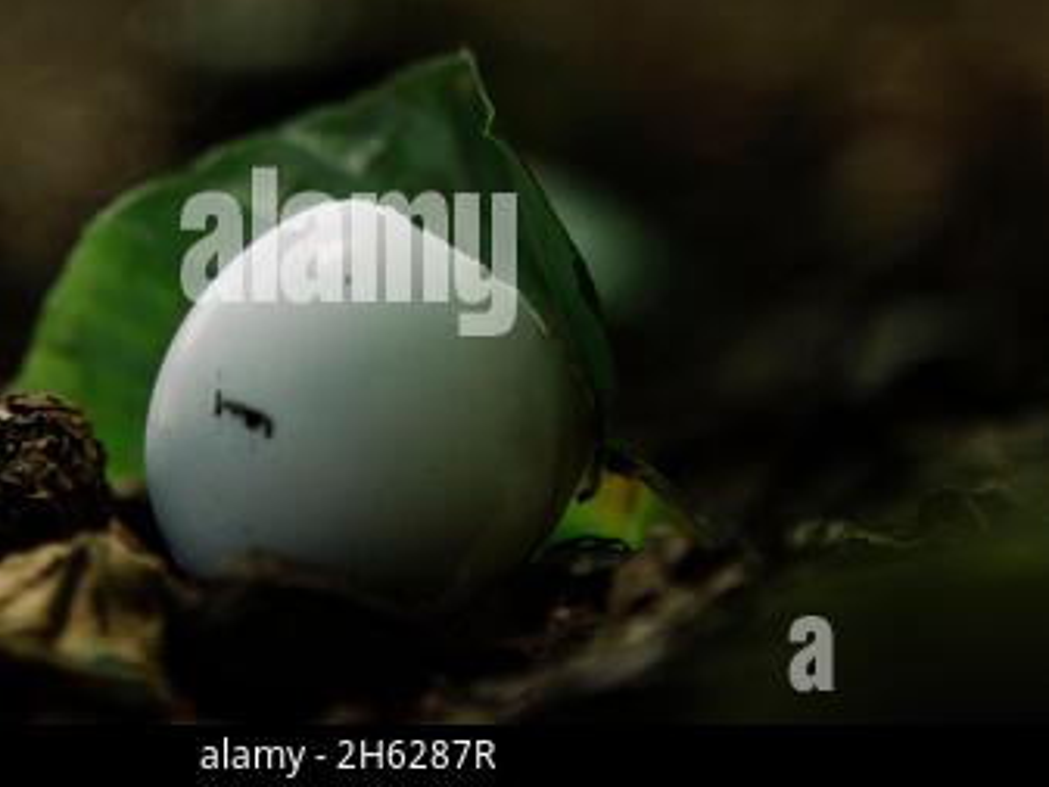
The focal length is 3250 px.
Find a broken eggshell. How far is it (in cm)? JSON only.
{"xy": [362, 424], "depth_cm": 29.3}
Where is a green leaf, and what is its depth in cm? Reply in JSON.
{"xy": [306, 153], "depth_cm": 36.2}
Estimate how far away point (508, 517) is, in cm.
29.9
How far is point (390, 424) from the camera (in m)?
0.293
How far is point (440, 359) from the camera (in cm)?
29.5
